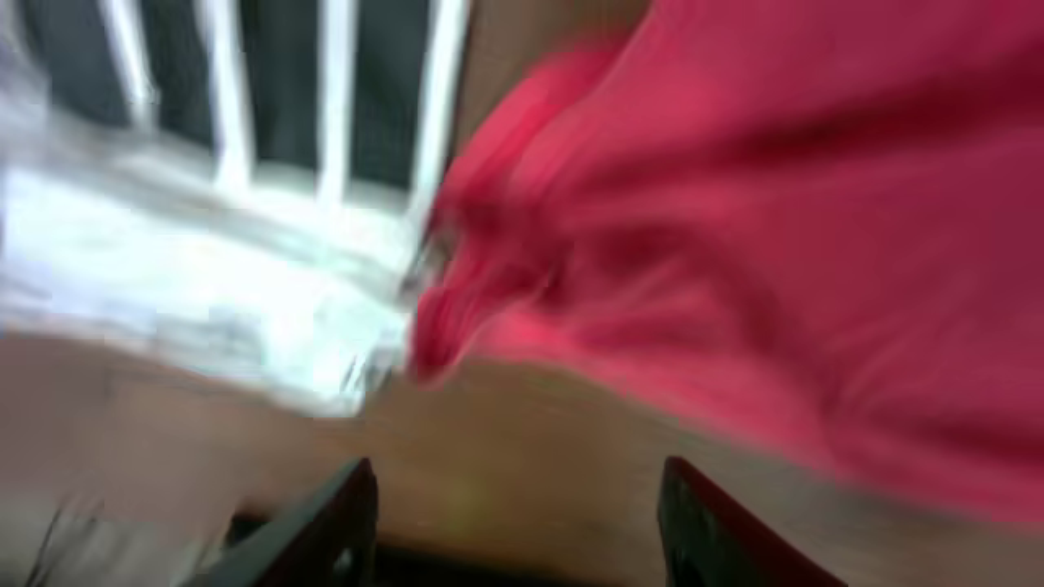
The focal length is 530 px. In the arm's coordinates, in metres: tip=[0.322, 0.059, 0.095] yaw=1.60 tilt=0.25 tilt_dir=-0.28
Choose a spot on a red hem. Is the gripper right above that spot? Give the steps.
Red hem: pixel (783, 245)
Spot straight below the gripper: (544, 198)
Error right in the picture ≈ 0.083 m
Error up in the picture ≈ -0.015 m
Picture right, in the arm's axes = (cos(yaw), sin(yaw)) = (cos(1.60), sin(1.60)) = (-0.029, 1.000)
Picture up, in the arm's axes = (-sin(yaw), cos(yaw)) = (-1.000, -0.029)
Move = error right × picture right + error up × picture up = 0.083 × (-0.029, 1.000) + (-0.015) × (-1.000, -0.029) = (0.013, 0.083) m
Goal = tip + move = (0.322, 0.059) + (0.013, 0.083) = (0.335, 0.142) m
Distance to move = √(0.013² + 0.083²) = 0.084 m
Lined up (within 0.02 m)? 0.084 ≥ 0.02, so no
